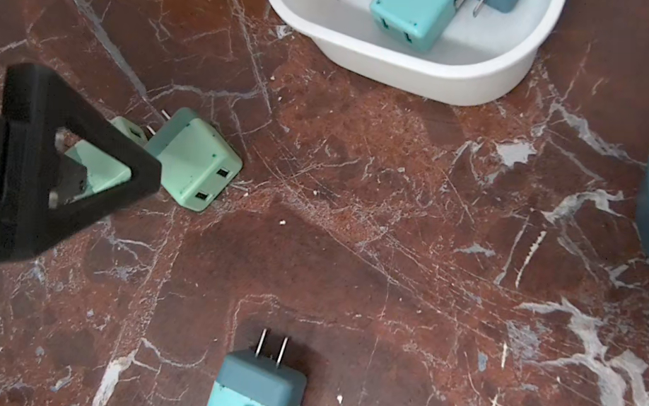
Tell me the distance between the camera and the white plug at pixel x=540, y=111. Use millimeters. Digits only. Not in frame
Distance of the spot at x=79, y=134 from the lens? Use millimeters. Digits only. 215
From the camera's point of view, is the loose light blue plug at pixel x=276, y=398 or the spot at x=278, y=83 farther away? spot at x=278, y=83
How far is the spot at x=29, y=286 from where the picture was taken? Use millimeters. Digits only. 345
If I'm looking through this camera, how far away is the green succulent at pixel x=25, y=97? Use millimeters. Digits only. No green succulent visible
